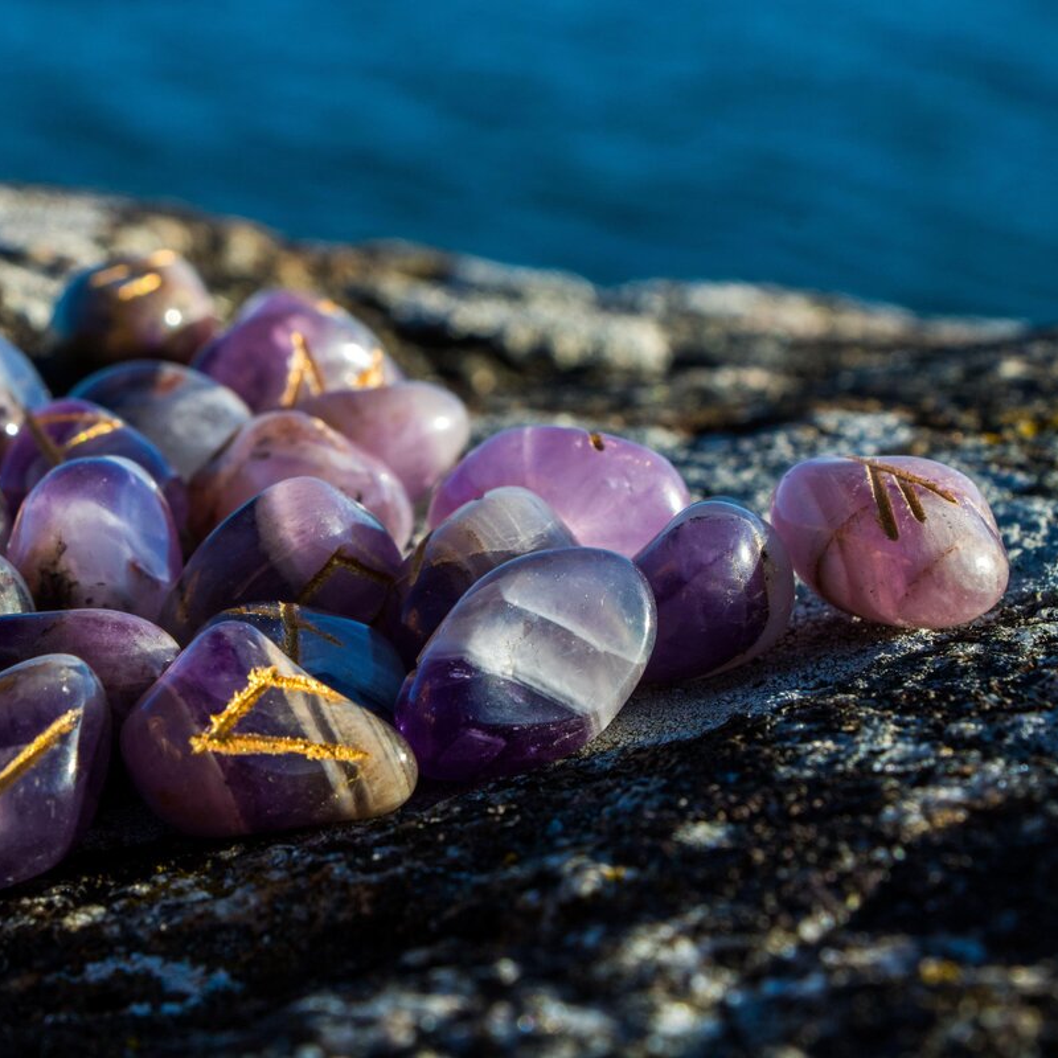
how wide would u say the pink amethyst stone seen at (258, 742) is
Answer in millimeters. Tell me briefly.
Something like 14 mm.

Estimate the actual length of the pink amethyst stone seen at (258, 742). Answer in millimeters. Answer in a sentence.
That's around 21 mm.

